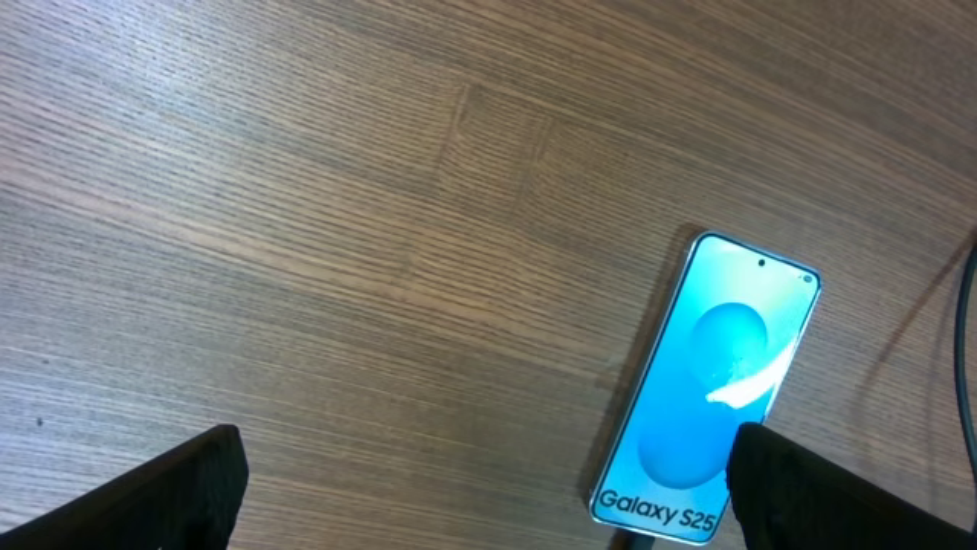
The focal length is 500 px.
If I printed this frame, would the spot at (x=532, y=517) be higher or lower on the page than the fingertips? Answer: lower
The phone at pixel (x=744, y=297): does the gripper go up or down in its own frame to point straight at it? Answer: down
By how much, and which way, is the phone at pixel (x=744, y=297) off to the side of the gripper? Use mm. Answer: right: 120 millimeters
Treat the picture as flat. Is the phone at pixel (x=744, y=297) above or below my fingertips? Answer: above
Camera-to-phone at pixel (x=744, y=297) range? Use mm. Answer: 232 millimeters
